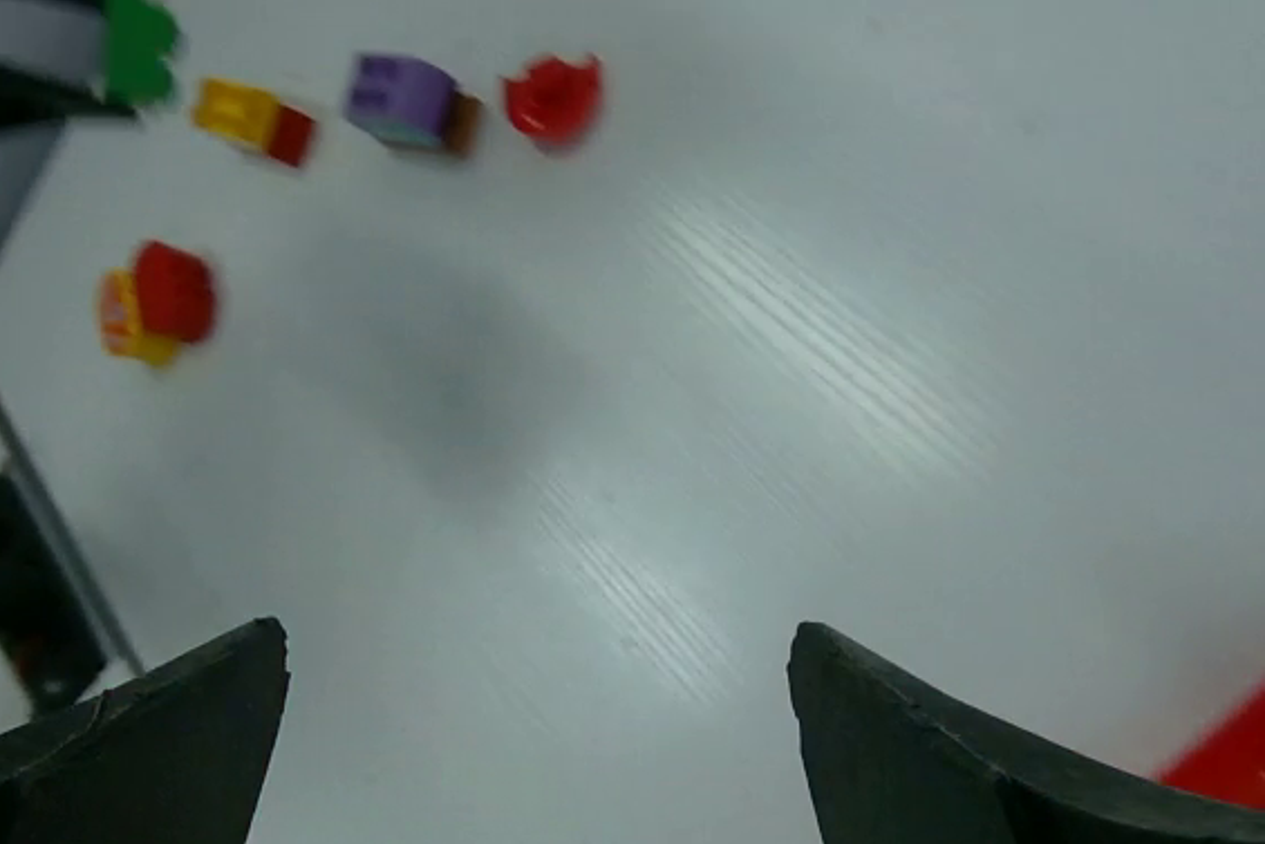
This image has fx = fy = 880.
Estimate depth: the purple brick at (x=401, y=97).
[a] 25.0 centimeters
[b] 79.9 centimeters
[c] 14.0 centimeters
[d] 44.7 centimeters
d
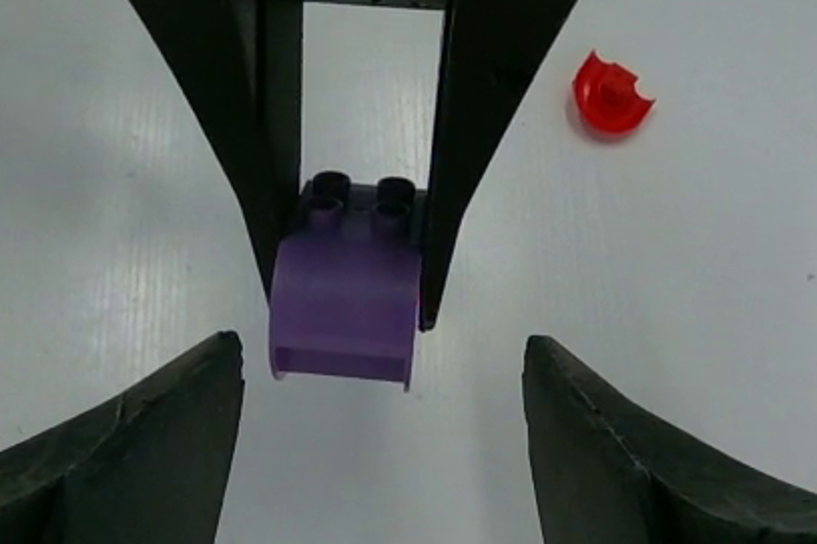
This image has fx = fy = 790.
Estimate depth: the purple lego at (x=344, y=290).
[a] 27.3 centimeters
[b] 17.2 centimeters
b
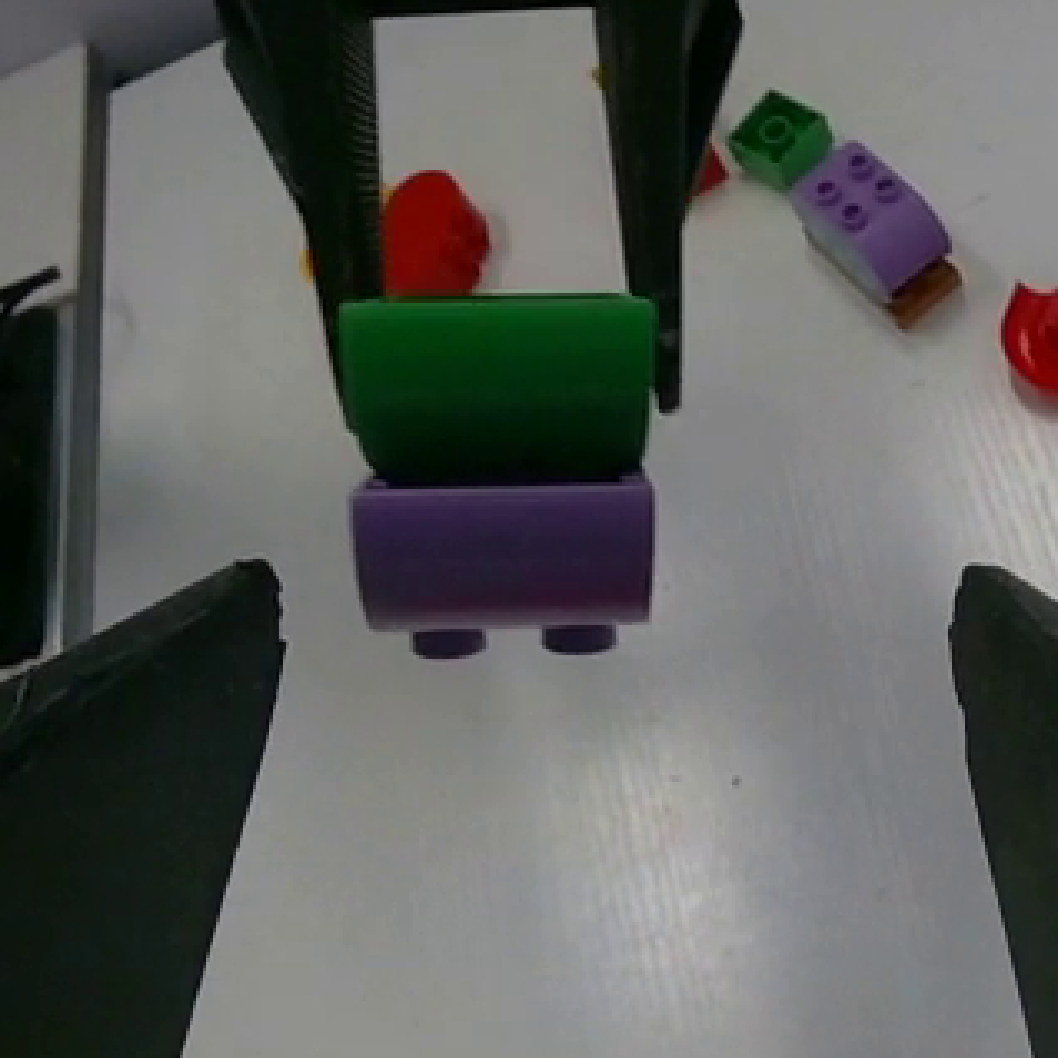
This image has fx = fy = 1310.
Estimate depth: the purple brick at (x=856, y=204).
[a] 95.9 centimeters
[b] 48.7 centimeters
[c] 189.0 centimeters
b
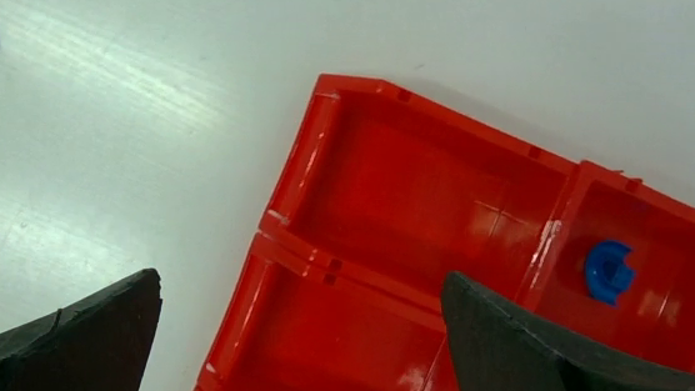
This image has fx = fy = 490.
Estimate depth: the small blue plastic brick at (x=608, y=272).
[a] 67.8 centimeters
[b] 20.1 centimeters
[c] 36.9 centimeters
c
